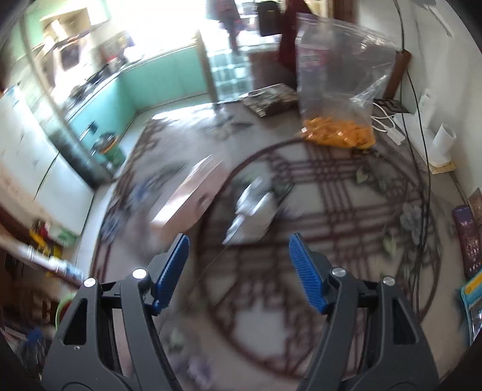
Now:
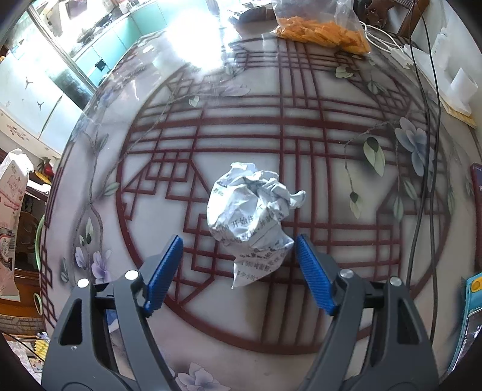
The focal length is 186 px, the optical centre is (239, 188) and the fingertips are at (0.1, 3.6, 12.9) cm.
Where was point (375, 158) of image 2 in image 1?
[390, 246]
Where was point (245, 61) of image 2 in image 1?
[288, 175]
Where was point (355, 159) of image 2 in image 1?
[379, 252]
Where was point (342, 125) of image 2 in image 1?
[370, 229]
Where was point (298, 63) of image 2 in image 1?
[329, 173]
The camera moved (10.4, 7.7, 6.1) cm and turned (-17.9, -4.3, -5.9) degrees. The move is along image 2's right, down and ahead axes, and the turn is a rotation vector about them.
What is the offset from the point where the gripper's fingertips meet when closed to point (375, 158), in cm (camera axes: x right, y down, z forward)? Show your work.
Same point in image 1: (390, 246)
Lens distortion: too large to triangulate
Depth ≈ 14.4 cm
Right of the camera ≈ 13.3 cm
Down from the camera ≈ -2.9 cm
From the fingertips = (right, down, depth) − fingertips = (13.3, -2.9, 14.4) − (0.1, 3.6, 12.9) = (13.2, -6.5, 1.5) cm
Between the fingers? no
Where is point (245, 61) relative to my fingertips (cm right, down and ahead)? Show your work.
Same point in image 1: (288, 175)
Lens distortion: large, but it has little effect on this depth
Corrected for the turn = (288, 175) rotated by (17.9, 4.3, 5.9) degrees = (312, 119)
Shift in x = 312 − 245 = 67 px
Pixels from centre = 312 − 239 = 73 px
Depth = (focal length × move right − pixels from centre × move ahead) / shift = (186 × 10.4 − 73 × 6.1) / 67 = (1934.4 − 445.3) / 67 = 1489.1 / 67 = 22.2 cm
Right of the camera ≈ 0.7 cm
Down from the camera ≈ -18.3 cm
From the fingertips = (right, down, depth) − fingertips = (0.7, -18.3, 22.2) − (0.1, 3.6, 12.9) = (0.6, -21.9, 9.3) cm
Between the fingers? no
